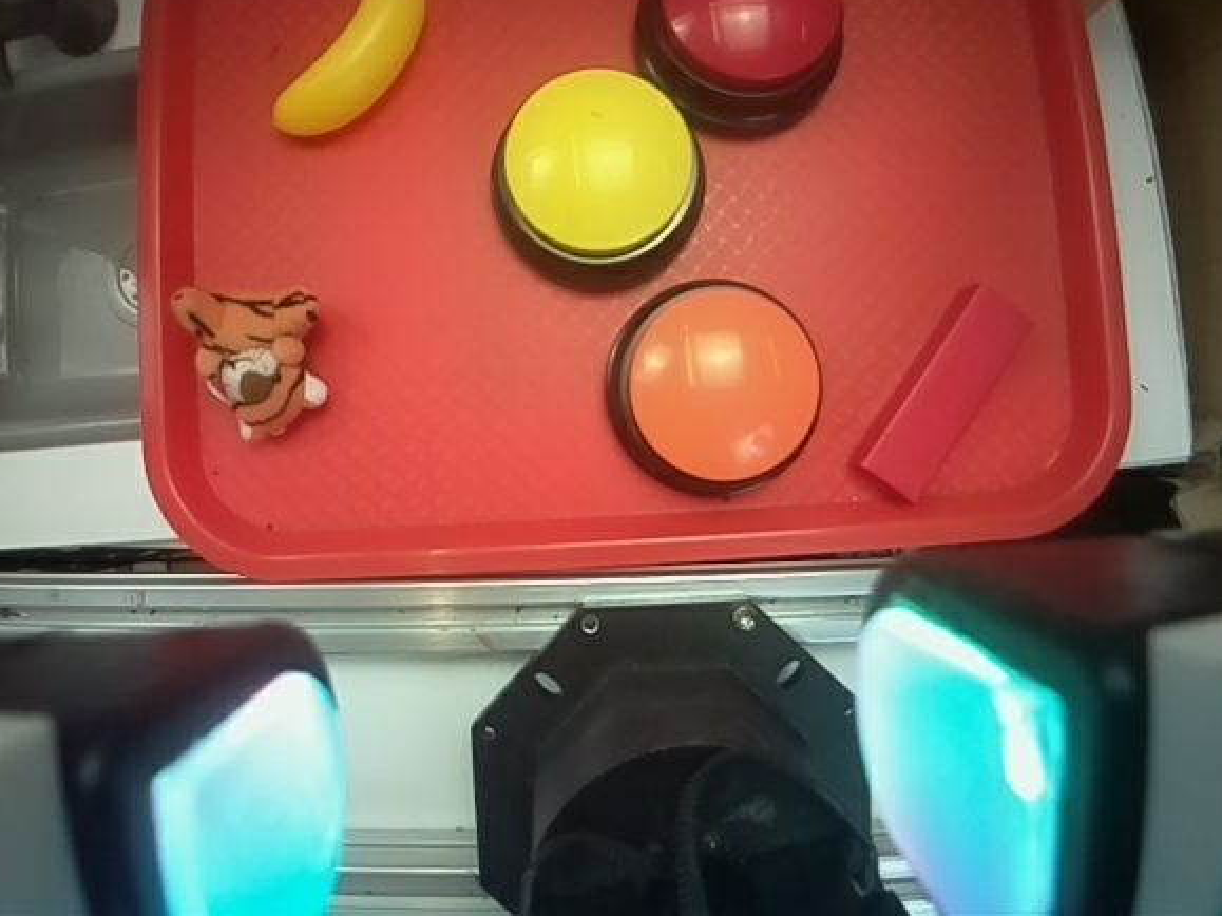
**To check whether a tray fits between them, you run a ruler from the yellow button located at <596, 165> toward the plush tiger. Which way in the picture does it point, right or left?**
left

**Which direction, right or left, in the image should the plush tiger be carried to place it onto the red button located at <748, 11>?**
right

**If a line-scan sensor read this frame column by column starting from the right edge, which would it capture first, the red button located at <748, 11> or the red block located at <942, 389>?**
the red block

